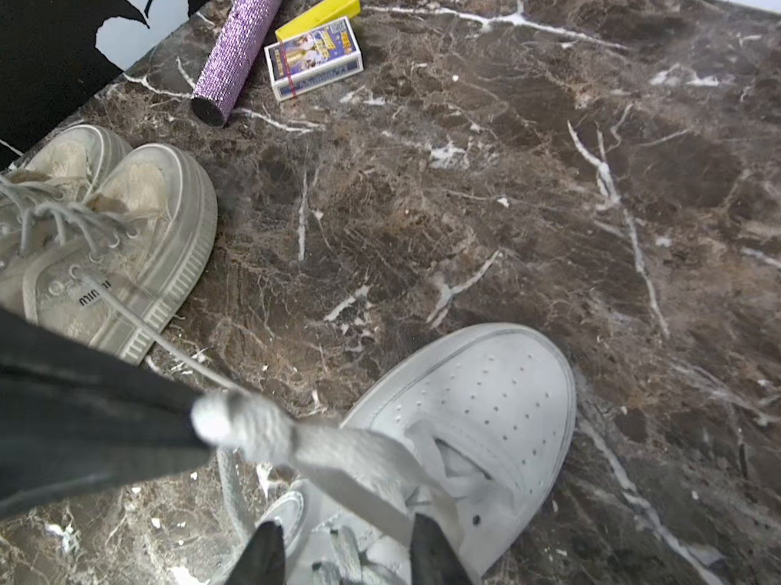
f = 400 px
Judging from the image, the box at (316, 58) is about 8.8cm long.
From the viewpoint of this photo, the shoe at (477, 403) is 18.0cm away.
